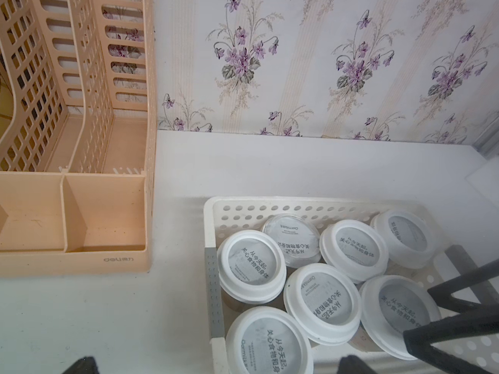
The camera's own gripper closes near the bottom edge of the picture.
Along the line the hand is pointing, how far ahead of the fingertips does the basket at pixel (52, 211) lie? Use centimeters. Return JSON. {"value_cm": 20.8}
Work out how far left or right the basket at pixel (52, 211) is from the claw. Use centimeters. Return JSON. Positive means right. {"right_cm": -19.2}
